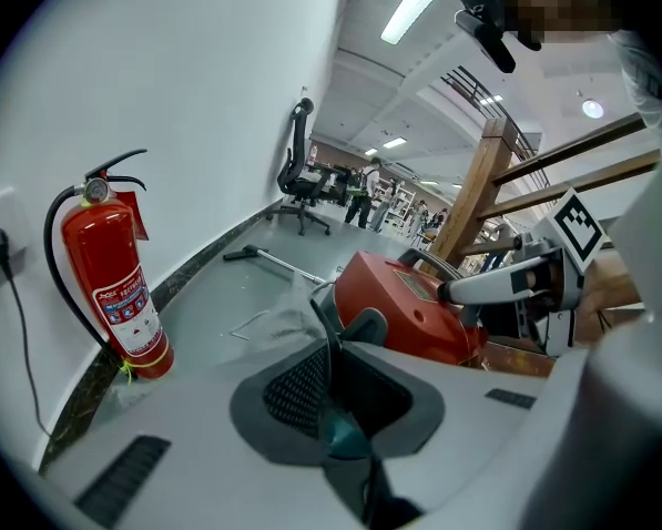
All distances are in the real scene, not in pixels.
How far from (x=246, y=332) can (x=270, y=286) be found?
26.2 cm

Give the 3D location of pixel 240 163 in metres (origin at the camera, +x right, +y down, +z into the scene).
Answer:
(-0.463, -0.515, 0.709)

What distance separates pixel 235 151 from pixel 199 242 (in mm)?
445

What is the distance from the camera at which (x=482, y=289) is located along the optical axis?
120 millimetres

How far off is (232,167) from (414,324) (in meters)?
0.91

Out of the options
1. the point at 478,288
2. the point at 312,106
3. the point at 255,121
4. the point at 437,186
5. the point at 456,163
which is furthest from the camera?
the point at 437,186

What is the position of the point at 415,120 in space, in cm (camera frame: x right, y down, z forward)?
(181.1, -309.4, 266.3)

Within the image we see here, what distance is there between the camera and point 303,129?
1.13 metres

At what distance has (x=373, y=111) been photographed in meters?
2.94

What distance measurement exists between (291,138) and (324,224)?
39.38 inches

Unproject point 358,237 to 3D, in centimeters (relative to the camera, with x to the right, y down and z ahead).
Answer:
(36.0, -35.3, 213.3)

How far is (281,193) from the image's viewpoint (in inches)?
82.41

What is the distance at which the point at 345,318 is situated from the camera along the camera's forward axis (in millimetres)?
180

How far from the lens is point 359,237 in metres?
2.15

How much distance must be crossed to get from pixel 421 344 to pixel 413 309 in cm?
3.1

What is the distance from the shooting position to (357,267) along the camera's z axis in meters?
0.20

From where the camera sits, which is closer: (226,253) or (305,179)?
(226,253)

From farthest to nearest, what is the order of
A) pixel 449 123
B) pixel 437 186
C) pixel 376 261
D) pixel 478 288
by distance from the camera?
pixel 437 186 → pixel 449 123 → pixel 376 261 → pixel 478 288

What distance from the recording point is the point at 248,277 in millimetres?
724

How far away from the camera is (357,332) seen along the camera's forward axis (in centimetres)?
13.4

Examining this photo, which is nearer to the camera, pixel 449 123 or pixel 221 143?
pixel 221 143

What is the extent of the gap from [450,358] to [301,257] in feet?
3.38

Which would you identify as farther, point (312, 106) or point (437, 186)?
point (437, 186)
